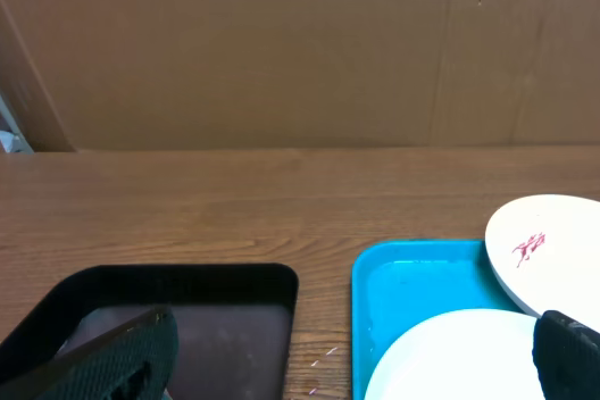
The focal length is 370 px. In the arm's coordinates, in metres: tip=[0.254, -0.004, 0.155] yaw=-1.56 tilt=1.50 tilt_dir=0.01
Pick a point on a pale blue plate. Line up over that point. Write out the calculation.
Pale blue plate: at (468, 355)
Spot straight below the gripper: below the picture
Error right in the picture: about 0.085 m
Error up in the picture: about 0.107 m
Picture right, in the arm's axes = (cos(yaw), sin(yaw)) = (cos(-1.56), sin(-1.56)) = (0.011, -1.000)
Picture up, in the arm's axes = (-sin(yaw), cos(yaw)) = (1.000, 0.011)
Move = error right * picture right + error up * picture up = 0.085 * (0.011, -1.000) + 0.107 * (1.000, 0.011) = (0.108, -0.084) m
New position = tip + move = (0.254, -0.004) + (0.108, -0.084) = (0.362, -0.088) m
Distance to move = sqrt(0.108^2 + (-0.084)^2) = 0.137 m
Lined up to begin with (within 0.02 m)? 0.137 >= 0.02, so no
